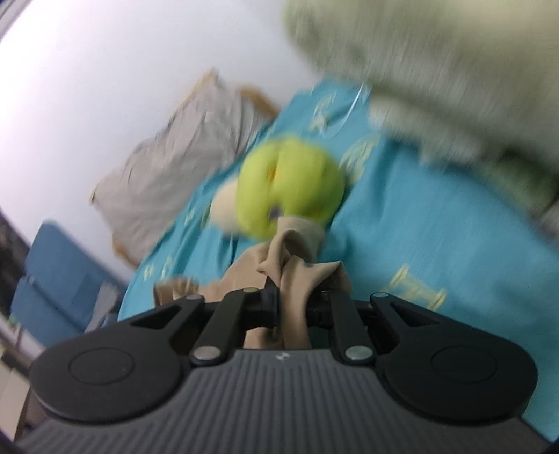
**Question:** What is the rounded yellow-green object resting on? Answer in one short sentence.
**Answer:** It is resting on a blue fabric with yellow markings.

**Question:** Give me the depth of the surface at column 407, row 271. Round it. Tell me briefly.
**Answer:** The depth is 5 inches.

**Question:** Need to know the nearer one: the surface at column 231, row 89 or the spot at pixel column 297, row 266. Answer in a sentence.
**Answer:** The spot at pixel column 297, row 266 is nearer the lens.

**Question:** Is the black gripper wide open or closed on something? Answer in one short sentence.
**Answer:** The gripper is closed on a bunched piece of tan material.

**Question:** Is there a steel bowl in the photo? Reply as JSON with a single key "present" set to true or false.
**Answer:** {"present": false}

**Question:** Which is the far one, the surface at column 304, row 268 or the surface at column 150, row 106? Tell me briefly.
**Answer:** Looks like the surface at column 150, row 106.

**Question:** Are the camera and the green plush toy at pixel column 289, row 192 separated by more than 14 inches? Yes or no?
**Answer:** No

